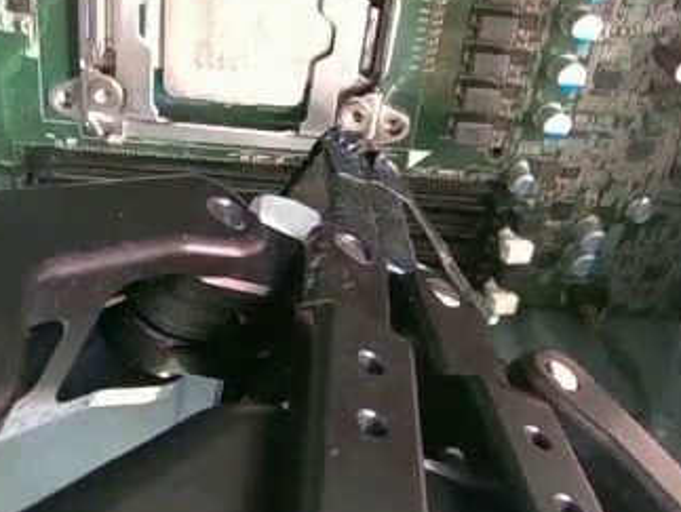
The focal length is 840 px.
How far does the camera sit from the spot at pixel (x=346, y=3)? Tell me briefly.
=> About 21.3 centimetres from the camera.
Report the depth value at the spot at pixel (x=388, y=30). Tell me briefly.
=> 22.0 centimetres.
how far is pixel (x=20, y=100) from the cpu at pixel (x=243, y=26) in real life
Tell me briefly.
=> Roughly 6.9 centimetres in a straight line.
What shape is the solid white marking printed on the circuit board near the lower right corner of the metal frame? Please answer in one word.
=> Triangle
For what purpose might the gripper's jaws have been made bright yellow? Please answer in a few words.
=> The jaws are black, not yellow.
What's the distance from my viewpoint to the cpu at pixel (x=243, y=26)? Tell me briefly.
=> 21.4 centimetres or so.
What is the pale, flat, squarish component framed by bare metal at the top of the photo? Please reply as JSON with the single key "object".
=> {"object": "CPU"}
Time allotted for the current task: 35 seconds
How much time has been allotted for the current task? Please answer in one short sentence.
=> The time allotted for the current task is 35 seconds.
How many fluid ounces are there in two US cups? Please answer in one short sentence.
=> Two US cups contain 16 US fluid ounces.
